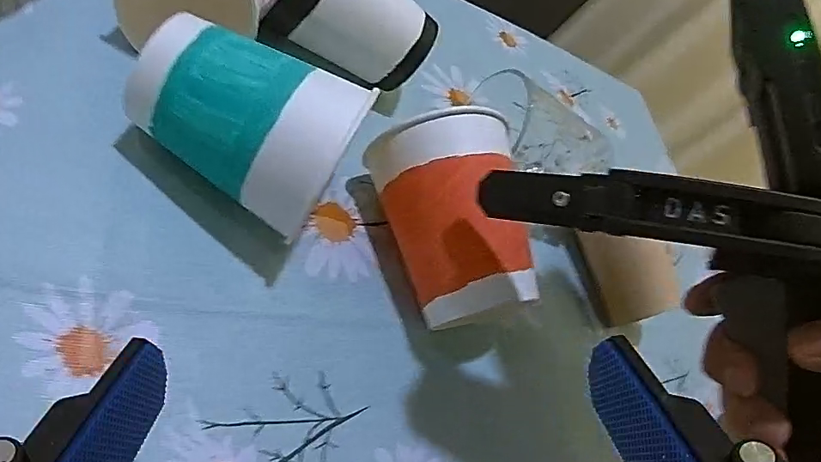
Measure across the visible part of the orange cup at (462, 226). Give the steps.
Physical span ≈ 9.3 cm
Edges: (425, 114), (492, 312)
Span in the image = √((492 - 425)² + (312 - 114)²) = 209 px
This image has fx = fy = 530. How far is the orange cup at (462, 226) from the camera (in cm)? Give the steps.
Depth = focal length · physical span / span in the image = 530 · 9.3 / 209 = 23.6 cm
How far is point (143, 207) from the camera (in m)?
0.209
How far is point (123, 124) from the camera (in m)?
0.221
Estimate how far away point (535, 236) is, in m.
0.340
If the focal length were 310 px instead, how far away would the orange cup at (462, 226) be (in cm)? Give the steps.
Depth = focal length · physical span / span in the image = 310 · 9.3 / 209 = 13.8 cm
